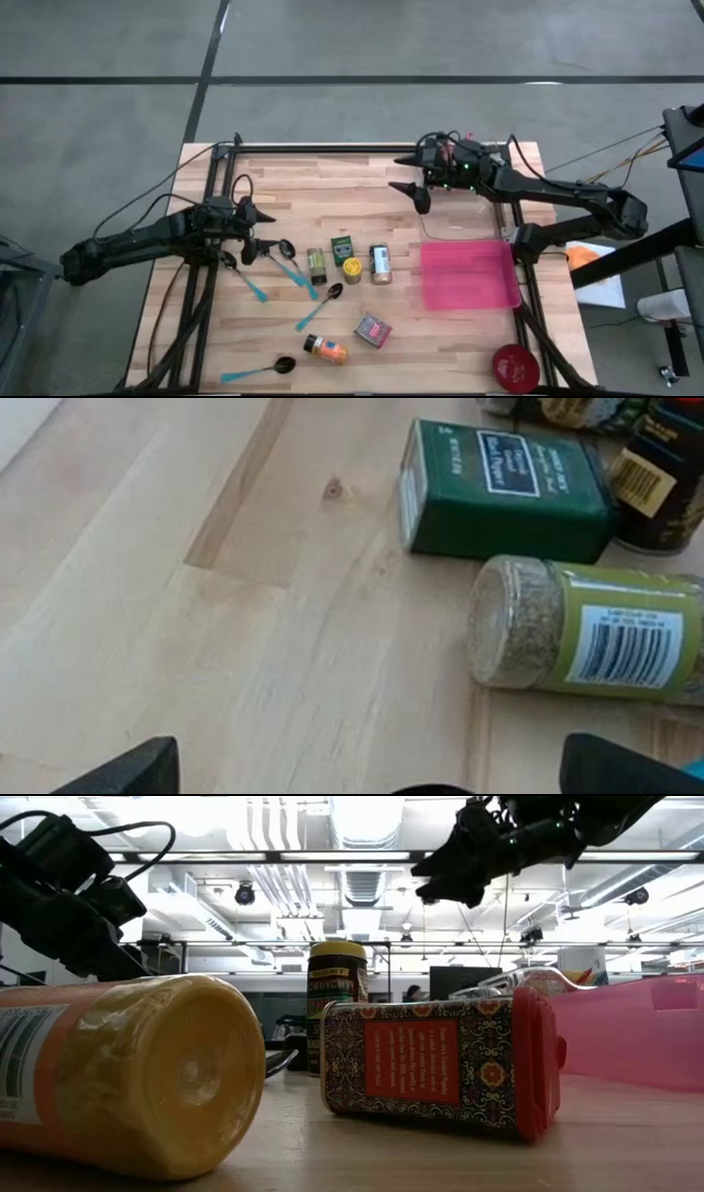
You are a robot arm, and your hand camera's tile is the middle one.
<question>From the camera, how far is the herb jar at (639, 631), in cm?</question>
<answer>Roughly 20.0 cm.</answer>
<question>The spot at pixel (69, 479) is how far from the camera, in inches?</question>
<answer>Roughly 10.7 in.</answer>
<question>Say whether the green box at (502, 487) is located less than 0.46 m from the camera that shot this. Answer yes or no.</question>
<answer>Yes</answer>
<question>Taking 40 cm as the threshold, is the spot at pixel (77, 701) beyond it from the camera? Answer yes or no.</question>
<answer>No</answer>
